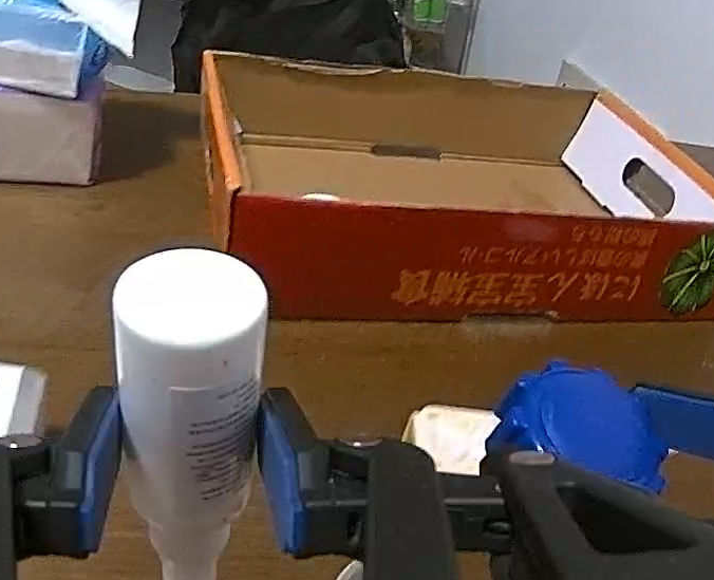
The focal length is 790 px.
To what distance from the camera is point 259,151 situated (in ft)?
1.866

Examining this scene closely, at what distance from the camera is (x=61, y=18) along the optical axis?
420 millimetres

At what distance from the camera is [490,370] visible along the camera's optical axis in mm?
401

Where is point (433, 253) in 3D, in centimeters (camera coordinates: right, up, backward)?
(3.9, 1.8, -39.7)

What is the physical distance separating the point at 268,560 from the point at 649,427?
0.474 feet

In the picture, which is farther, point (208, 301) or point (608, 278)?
point (608, 278)

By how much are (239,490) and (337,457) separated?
0.148ft

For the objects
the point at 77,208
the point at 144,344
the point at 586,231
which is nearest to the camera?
the point at 144,344

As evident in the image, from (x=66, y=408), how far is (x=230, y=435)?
0.684 ft

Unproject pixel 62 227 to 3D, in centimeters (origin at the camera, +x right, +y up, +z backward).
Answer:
(-17.0, 3.5, -43.6)

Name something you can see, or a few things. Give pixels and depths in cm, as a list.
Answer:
- white tube (189, 386): 12.7 cm
- open orange cardboard box (472, 185): 58.9 cm

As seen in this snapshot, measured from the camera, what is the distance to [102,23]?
1.495ft

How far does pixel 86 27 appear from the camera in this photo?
42.6 cm

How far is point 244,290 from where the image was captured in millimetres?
135

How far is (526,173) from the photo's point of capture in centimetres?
62.6

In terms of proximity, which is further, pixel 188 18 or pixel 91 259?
pixel 188 18

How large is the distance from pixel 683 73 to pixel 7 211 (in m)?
1.178

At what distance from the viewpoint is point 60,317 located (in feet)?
1.208
